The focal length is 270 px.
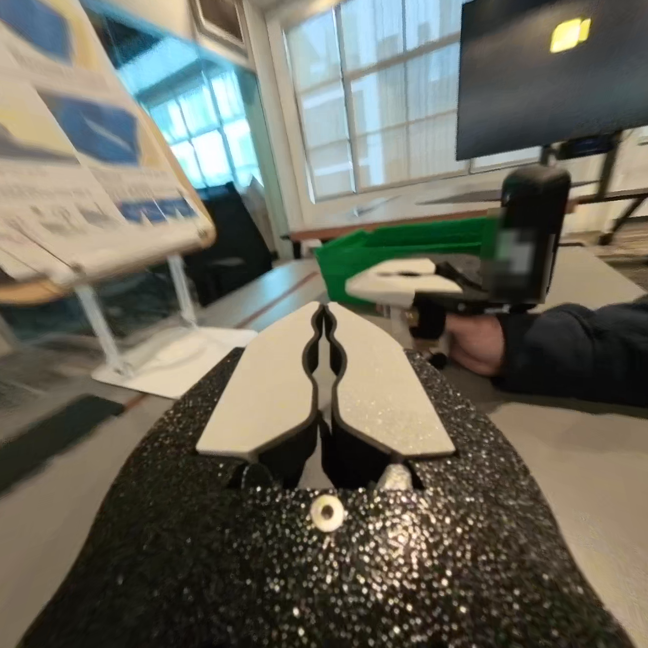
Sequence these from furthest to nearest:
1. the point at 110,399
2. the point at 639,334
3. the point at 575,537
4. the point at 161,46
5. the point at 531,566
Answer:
1. the point at 161,46
2. the point at 110,399
3. the point at 639,334
4. the point at 575,537
5. the point at 531,566

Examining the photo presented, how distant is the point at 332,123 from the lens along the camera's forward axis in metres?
3.779

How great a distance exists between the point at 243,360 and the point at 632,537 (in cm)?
22.9

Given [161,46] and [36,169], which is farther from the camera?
[161,46]

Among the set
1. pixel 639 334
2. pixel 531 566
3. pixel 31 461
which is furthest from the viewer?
pixel 31 461

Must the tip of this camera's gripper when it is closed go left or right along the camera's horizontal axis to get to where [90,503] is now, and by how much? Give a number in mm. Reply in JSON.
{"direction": "left", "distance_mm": 192}

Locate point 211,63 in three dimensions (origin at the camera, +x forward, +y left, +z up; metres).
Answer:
(3.523, 1.454, 3.370)

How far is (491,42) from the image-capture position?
188.7cm

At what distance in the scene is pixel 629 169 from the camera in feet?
8.898

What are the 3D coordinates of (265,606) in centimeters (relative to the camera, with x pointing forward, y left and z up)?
(4.0, 0.9, -4.1)

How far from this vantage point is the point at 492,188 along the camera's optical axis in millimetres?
1179

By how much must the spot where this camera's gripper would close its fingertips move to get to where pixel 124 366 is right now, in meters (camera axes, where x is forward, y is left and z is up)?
(0.232, 0.276, -0.067)

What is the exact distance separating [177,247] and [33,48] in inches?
9.92

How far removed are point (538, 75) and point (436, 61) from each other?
5.656 feet

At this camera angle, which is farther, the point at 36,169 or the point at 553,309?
the point at 36,169

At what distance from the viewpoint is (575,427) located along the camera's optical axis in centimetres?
21.2

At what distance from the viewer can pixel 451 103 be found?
124.22 inches

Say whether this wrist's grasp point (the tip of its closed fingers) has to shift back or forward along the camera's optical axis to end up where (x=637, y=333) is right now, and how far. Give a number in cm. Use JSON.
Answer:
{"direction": "forward", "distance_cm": 6.7}

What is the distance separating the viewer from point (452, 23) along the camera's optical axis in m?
2.868

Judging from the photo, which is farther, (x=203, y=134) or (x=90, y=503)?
(x=203, y=134)

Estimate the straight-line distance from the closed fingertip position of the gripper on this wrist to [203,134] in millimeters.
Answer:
5501

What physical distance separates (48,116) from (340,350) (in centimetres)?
45.4

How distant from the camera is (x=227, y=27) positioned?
122.78 inches

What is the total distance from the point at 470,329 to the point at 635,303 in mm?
138

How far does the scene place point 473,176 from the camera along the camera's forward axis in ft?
10.897

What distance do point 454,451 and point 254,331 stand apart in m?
0.426

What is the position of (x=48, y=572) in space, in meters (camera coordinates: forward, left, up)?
(0.182, 0.185, -0.166)
